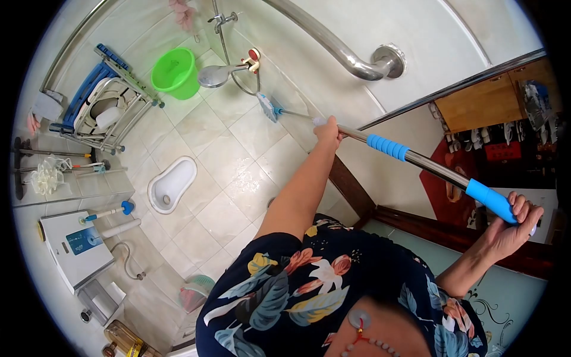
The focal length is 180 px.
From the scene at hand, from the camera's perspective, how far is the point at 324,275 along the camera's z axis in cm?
16.6

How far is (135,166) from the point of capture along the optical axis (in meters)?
1.105

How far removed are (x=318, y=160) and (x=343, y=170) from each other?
96.9 centimetres

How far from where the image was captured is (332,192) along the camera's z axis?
1285 millimetres

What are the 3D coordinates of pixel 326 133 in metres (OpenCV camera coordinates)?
(0.097, -0.095, 0.481)

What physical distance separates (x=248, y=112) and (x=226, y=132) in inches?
8.36

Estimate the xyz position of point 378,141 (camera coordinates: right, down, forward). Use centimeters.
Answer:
(19.9, -6.2, 37.8)

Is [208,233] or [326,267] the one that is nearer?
[326,267]

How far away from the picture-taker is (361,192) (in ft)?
4.281

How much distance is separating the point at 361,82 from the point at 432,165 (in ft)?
0.848

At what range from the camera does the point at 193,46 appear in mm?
1121

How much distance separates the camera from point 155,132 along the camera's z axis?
1154mm

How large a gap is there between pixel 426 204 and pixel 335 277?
1924mm

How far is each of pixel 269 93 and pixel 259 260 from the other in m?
1.081

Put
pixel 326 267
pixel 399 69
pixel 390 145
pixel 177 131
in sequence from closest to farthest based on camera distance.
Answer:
pixel 326 267, pixel 399 69, pixel 390 145, pixel 177 131

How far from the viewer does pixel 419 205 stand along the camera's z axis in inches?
57.76

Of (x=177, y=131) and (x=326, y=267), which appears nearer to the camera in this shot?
(x=326, y=267)

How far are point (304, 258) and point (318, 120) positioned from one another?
512 mm

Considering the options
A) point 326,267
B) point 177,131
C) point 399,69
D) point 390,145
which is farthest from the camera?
point 177,131

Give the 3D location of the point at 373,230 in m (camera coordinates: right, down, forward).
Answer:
(0.601, 0.447, 1.184)

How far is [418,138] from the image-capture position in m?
1.855

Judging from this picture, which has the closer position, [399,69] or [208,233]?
[399,69]

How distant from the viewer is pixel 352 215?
50.98 inches
